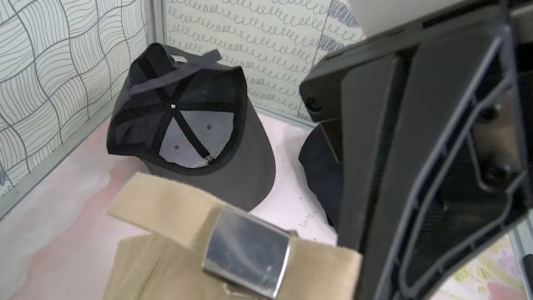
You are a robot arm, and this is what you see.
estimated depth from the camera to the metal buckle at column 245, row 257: 8.1 centimeters
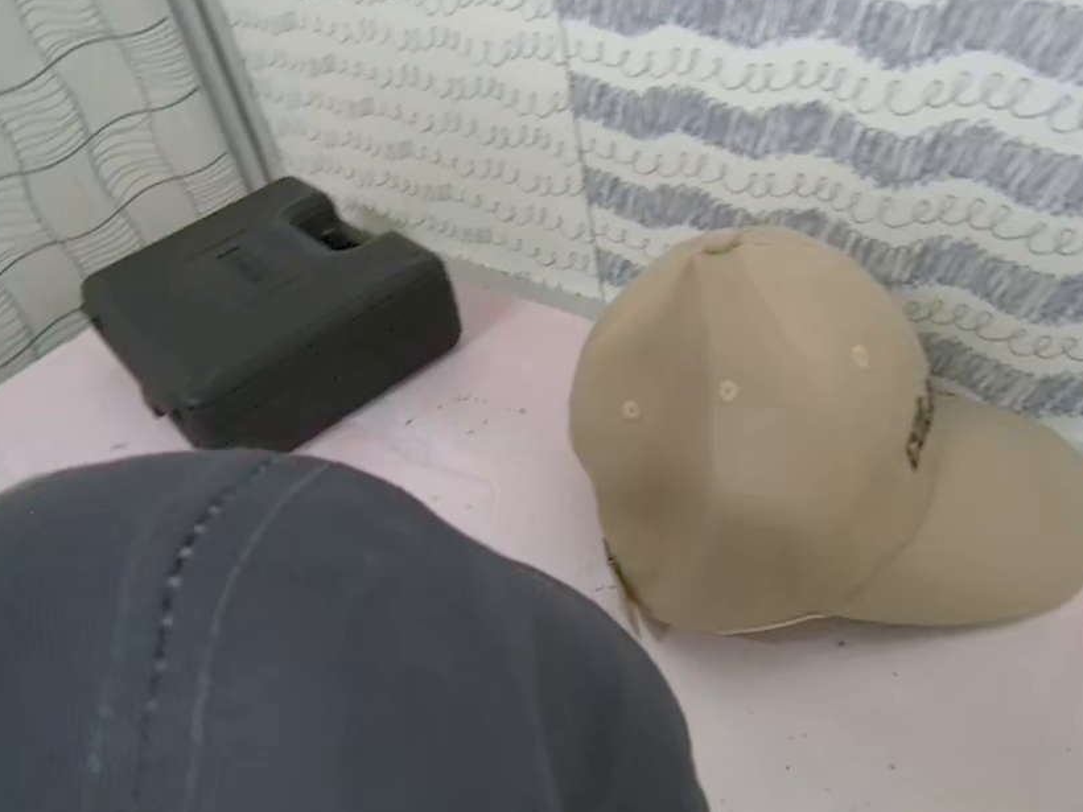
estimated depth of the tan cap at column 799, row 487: 36.1 centimeters
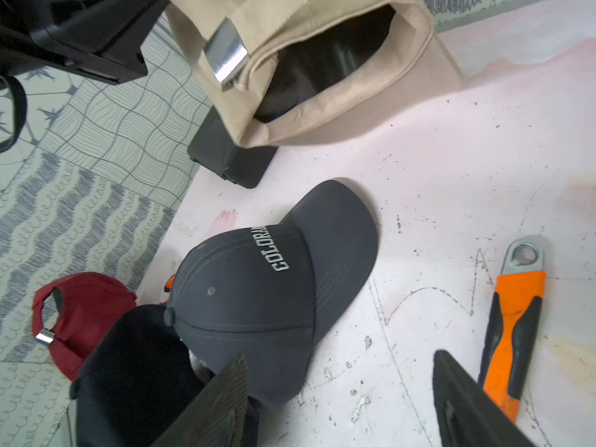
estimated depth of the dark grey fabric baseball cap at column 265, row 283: 24.9 centimeters
